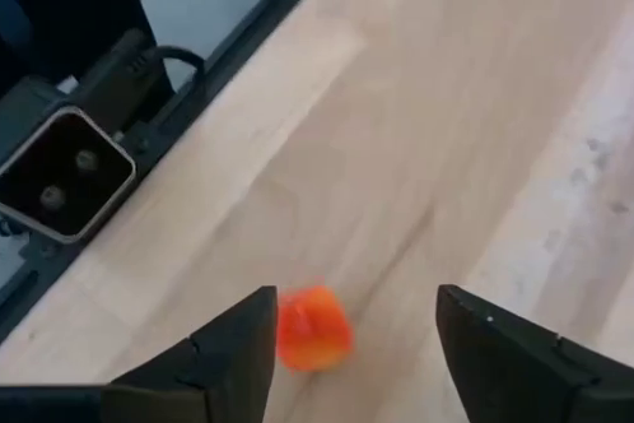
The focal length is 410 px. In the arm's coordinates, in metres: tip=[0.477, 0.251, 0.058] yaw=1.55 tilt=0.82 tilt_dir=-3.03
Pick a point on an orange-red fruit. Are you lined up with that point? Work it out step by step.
Orange-red fruit: at (316, 338)
Spot straight below the gripper: (362, 335)
Gap right in the image ≈ -0.014 m
Gap up in the image ≈ -0.005 m
Image right, in the arm's axes = (cos(yaw), sin(yaw)) = (cos(1.55), sin(1.55)) = (0.021, 1.000)
Image up, in the arm's axes = (-sin(yaw), cos(yaw)) = (-1.000, 0.021)
Move = gap right · image right + gap up · image up = -0.014 · (0.021, 1.000) + (-0.005) · (-1.000, 0.021) = (0.005, -0.014) m
New position = tip + move = (0.477, 0.251) + (0.005, -0.014) = (0.482, 0.237) m
Distance to move = √(0.005² + (-0.014)²) = 0.015 m
Lined up (within 0.02 m)? 0.015 < 0.02, so yes
